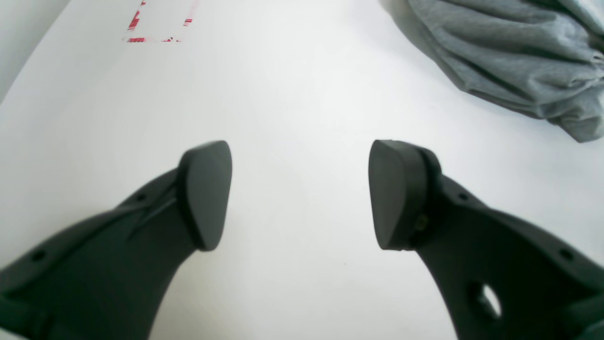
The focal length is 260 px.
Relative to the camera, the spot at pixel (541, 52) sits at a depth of 8.1 inches.
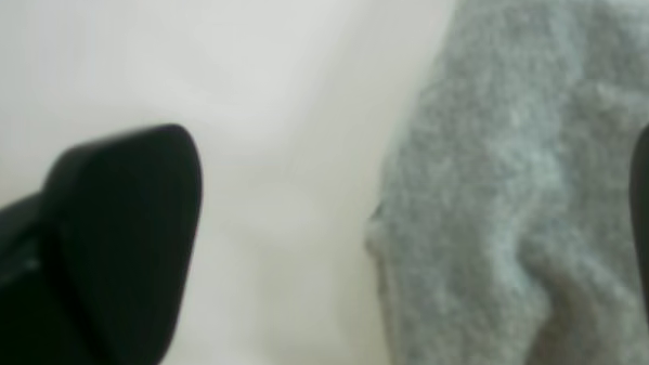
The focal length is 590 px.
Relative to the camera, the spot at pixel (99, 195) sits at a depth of 3.2 inches.
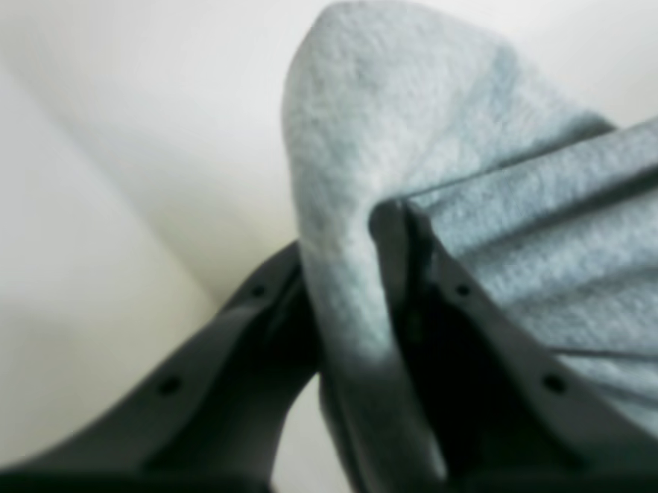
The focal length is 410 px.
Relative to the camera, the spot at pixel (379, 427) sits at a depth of 3.4 inches.
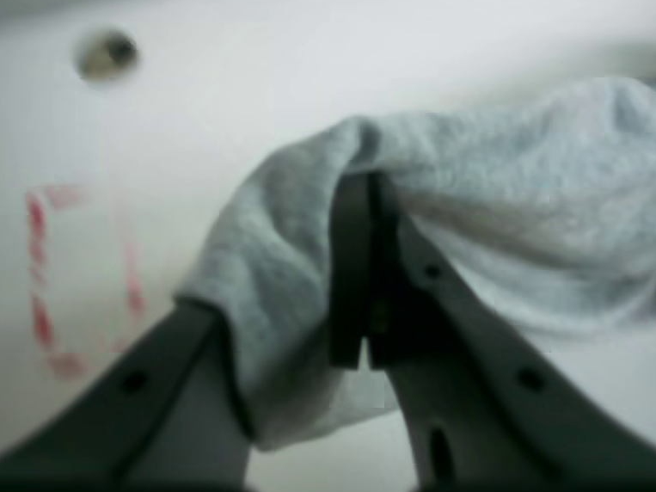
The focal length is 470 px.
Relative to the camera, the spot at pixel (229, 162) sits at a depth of 16.8 inches.
